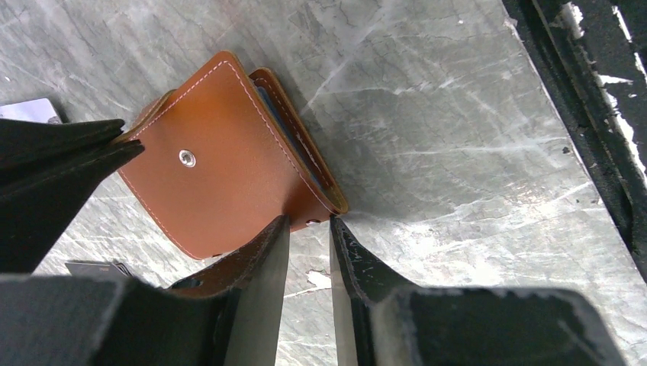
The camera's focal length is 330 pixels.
Of the pair pixel x=499, y=103 and pixel x=484, y=248, the one farther out is pixel x=484, y=248.
Of the pair pixel x=45, y=110 and pixel x=30, y=238, the one farther out is pixel x=45, y=110.
Going straight from pixel x=556, y=62 to pixel x=400, y=78 covers 1.8 in.
Looking through the camera, pixel x=556, y=62 is about 3.8 in away.
Looking through the camera, pixel x=400, y=78 is about 4.6 in away.
Pixel x=543, y=186 appears at a camera distance of 4.5 in.
